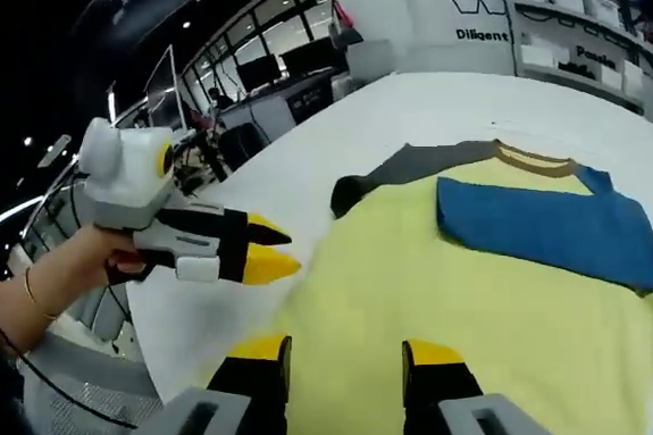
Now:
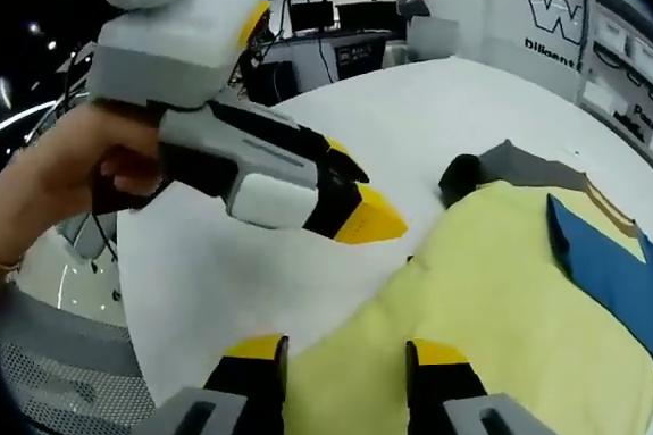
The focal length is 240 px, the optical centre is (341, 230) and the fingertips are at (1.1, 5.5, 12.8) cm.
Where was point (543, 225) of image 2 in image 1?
[433, 208]
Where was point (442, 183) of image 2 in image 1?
[333, 205]
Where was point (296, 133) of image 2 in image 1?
[220, 218]
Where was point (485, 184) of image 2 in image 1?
[368, 193]
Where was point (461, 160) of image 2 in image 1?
[340, 184]
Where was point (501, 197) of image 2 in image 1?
[383, 199]
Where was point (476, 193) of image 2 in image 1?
[358, 205]
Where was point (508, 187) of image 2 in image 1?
[391, 189]
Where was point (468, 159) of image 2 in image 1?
[346, 180]
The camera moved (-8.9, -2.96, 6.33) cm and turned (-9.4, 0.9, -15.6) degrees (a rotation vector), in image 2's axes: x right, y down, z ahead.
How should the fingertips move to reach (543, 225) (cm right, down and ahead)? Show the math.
Same point in image 1: (433, 208)
Lens distortion: too large to triangulate
Depth ~ 15.8 cm
Right of the camera ~ 18.1 cm
Down from the camera ~ -0.5 cm
Offset = (right, down, depth) - fingertips = (18.1, -0.5, 15.8) - (1.1, 5.5, 12.8) = (17.0, -6.0, 3.0) cm
Between the fingers? no
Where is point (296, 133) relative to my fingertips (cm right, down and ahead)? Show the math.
Same point in image 1: (220, 218)
Lens distortion: too large to triangulate
Depth ~ 13.8 cm
Right of the camera ~ -2.7 cm
Down from the camera ~ -6.0 cm
Offset = (right, down, depth) - fingertips = (-2.7, -6.0, 13.8) - (1.1, 5.5, 12.8) = (-3.8, -11.5, 1.0) cm
Between the fingers? no
